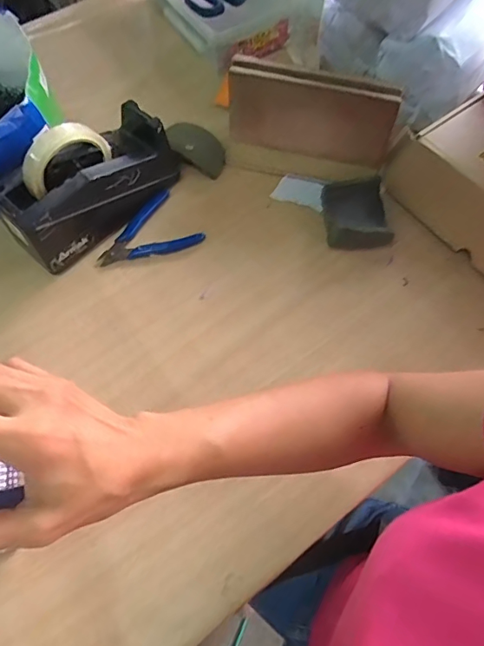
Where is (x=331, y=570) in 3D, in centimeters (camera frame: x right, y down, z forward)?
(10.5, 28.8, 56.7)

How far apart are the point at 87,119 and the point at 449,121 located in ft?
1.94

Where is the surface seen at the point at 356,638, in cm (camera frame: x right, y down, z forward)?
(6.4, 17.5, 27.0)

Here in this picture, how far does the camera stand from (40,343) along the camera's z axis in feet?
1.81

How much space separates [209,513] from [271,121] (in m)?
0.49

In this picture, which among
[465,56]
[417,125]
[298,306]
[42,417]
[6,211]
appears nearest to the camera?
[42,417]

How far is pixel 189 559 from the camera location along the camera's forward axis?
44.8 cm

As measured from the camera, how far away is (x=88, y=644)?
42.5 cm

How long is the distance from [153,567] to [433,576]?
28.0 centimetres

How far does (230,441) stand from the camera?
0.32 m

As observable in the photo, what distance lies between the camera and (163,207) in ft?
2.07

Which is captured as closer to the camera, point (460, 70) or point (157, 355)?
point (157, 355)

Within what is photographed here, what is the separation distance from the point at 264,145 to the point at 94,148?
24.8 centimetres

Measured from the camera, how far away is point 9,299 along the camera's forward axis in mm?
579

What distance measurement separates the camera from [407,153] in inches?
24.77

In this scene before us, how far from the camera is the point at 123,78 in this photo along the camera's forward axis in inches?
30.14

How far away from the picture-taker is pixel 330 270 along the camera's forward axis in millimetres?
607

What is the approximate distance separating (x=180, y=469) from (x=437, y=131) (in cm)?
55.2

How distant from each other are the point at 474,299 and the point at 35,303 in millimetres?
522

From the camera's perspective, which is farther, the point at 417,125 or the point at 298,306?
the point at 417,125

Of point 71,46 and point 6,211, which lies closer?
point 6,211

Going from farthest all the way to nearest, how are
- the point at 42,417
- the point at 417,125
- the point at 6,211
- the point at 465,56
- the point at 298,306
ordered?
the point at 417,125
the point at 465,56
the point at 298,306
the point at 6,211
the point at 42,417

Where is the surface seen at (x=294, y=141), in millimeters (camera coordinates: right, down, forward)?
(72, -248, 668)
